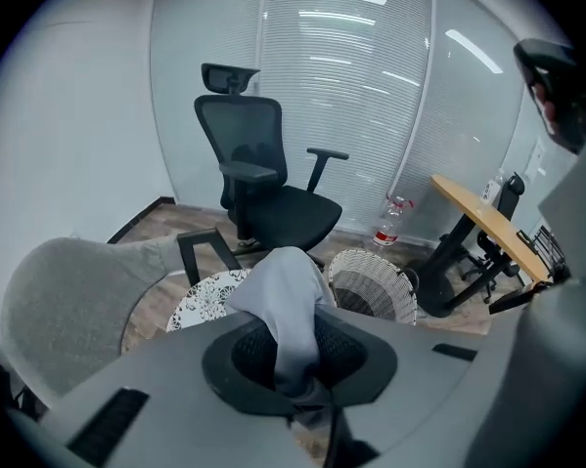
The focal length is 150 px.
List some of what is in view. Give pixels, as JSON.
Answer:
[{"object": "grey garment", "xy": [284, 297]}]

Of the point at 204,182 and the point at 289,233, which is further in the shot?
the point at 204,182

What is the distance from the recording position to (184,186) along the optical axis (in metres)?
1.365

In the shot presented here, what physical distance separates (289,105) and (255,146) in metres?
0.431

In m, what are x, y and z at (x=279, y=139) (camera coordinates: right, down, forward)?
(-0.088, -0.604, 0.842)

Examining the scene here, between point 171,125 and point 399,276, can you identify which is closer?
point 399,276

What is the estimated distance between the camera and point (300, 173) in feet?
3.738

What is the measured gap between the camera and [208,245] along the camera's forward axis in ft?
3.652

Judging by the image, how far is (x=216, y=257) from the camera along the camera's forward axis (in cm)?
104.0

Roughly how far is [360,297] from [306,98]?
1.297 metres

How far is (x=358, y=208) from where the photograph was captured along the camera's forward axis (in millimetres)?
1239

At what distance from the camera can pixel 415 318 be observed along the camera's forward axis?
41.9cm

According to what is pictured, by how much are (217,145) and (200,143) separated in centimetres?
72.2

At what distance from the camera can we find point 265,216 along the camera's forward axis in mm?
699

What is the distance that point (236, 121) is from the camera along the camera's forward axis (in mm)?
631

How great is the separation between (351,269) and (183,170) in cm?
172.4

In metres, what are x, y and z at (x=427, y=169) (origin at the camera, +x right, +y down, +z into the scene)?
(1.047, -0.503, 0.862)
